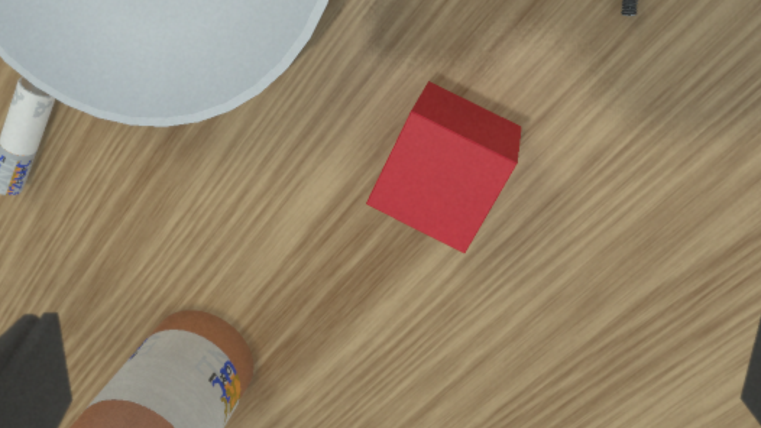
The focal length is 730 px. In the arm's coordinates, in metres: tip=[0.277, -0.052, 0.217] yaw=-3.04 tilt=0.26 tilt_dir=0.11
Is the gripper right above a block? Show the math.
Block: pixel (447, 167)
Spot straight below the gripper: (489, 85)
Error right in the picture ~ -0.009 m
Error up in the picture ~ -0.017 m
Picture right, in the arm's axes = (cos(yaw), sin(yaw)) = (cos(-3.04), sin(-3.04)) = (-0.995, -0.101)
Picture up, in the arm's axes = (-sin(yaw), cos(yaw)) = (0.101, -0.995)
Move = error right * picture right + error up * picture up = -0.009 * (-0.995, -0.101) + (-0.017) * (0.101, -0.995) = (0.007, 0.018) m
Target = tip + move = (0.277, -0.052) + (0.007, 0.018) = (0.284, -0.034) m
Length of the move = sqrt(0.007**2 + 0.018**2) = 0.019 m
Lined up (within 0.02 m)? 0.019 < 0.02, so yes
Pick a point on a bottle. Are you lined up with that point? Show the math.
Bottle: pixel (154, 418)
Spot straight below the gripper: (489, 85)
Error right in the picture ~ -0.102 m
Error up in the picture ~ -0.111 m
Picture right, in the arm's axes = (cos(yaw), sin(yaw)) = (cos(-3.04), sin(-3.04)) = (-0.995, -0.101)
Picture up, in the arm's axes = (-sin(yaw), cos(yaw)) = (0.101, -0.995)
Move = error right * picture right + error up * picture up = -0.102 * (-0.995, -0.101) + (-0.111) * (0.101, -0.995) = (0.090, 0.121) m
Target = tip + move = (0.277, -0.052) + (0.090, 0.121) = (0.367, 0.069) m
Length of the move = sqrt(0.090**2 + 0.121**2) = 0.151 m
Lined up (within 0.02 m)? 0.151 >= 0.02, so no
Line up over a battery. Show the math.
Battery: pixel (19, 139)
Spot straight below the gripper: (489, 85)
Error right in the picture ~ -0.177 m
Error up in the picture ~ -0.032 m
Picture right, in the arm's axes = (cos(yaw), sin(yaw)) = (cos(-3.04), sin(-3.04)) = (-0.995, -0.101)
Picture up, in the arm's axes = (-sin(yaw), cos(yaw)) = (0.101, -0.995)
Move = error right * picture right + error up * picture up = -0.177 * (-0.995, -0.101) + (-0.032) * (0.101, -0.995) = (0.173, 0.050) m
Target = tip + move = (0.277, -0.052) + (0.173, 0.050) = (0.450, -0.002) m
Length of the move = sqrt(0.173**2 + 0.050**2) = 0.180 m
Lined up before moving (within 0.02 m)? 0.180 >= 0.02, so no
